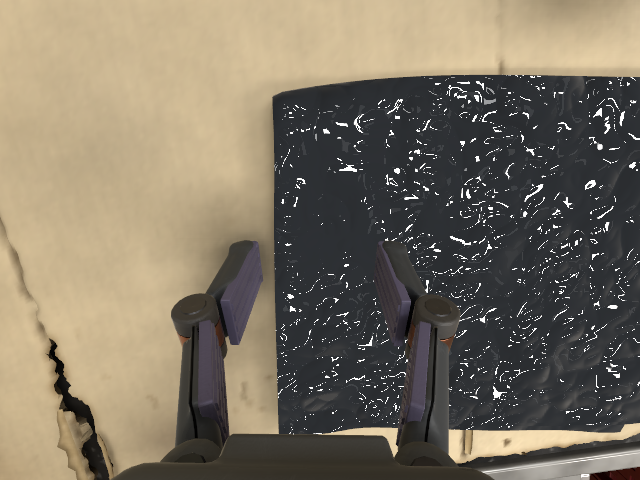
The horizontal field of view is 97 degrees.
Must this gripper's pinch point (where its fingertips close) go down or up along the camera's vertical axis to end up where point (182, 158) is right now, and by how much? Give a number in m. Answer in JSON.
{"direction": "up", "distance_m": 0.057}

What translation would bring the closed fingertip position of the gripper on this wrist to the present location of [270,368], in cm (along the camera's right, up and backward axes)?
(-2.8, -5.8, -2.8)

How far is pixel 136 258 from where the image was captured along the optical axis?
5.84 inches

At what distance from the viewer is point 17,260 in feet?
0.49

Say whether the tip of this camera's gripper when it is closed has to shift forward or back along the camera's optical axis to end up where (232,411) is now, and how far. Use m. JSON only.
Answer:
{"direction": "forward", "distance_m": 0.034}

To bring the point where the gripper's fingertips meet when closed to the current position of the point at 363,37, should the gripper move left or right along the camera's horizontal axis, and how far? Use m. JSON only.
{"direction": "right", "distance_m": 0.021}

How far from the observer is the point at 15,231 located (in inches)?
5.66

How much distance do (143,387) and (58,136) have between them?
0.460 ft

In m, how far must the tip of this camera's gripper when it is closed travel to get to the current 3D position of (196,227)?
0.07

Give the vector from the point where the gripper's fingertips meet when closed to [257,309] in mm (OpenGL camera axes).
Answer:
(-33, -22, -21)

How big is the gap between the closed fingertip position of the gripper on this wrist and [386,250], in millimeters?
34

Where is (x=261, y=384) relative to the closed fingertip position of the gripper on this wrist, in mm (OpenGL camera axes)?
(-33, -68, -30)

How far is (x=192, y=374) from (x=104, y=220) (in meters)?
0.11

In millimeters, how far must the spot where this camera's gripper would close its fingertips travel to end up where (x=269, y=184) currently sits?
51

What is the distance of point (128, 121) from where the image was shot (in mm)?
135

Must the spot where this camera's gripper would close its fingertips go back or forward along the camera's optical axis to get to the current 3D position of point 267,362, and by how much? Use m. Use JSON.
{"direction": "forward", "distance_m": 0.028}

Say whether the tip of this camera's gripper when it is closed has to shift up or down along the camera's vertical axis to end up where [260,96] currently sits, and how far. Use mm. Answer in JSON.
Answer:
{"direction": "up", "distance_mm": 85}

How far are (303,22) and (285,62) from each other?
1.9cm

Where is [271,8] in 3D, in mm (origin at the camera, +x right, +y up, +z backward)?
(-22, 104, -127)

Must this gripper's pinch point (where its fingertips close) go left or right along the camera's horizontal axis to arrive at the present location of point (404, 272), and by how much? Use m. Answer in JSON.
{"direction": "right", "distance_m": 0.036}
